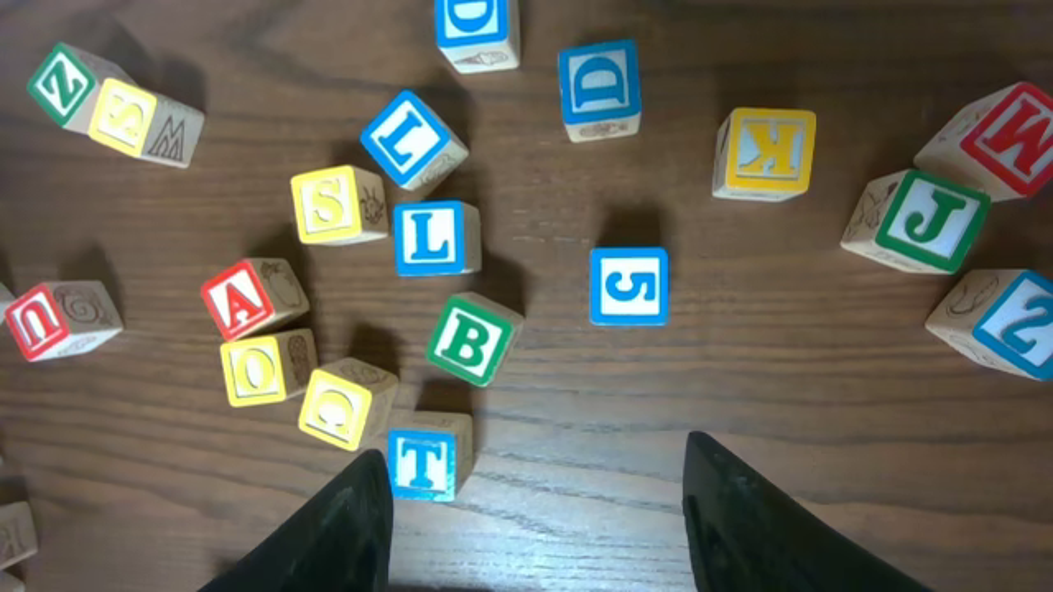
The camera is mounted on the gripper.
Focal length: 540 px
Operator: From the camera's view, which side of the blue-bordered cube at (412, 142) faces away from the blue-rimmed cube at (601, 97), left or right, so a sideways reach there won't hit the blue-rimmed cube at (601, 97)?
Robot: left
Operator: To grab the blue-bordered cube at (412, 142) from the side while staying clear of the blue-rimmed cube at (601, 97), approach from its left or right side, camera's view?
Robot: left
